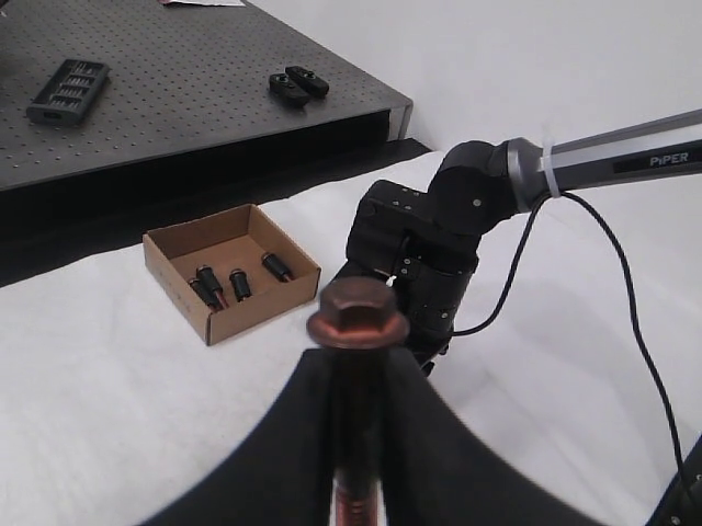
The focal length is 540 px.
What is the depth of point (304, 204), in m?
0.83
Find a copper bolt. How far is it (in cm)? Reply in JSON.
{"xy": [359, 317], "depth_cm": 10.2}
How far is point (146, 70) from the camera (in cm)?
94.8
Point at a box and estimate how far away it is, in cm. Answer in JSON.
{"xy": [230, 240], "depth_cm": 72.8}
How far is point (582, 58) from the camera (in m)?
0.80
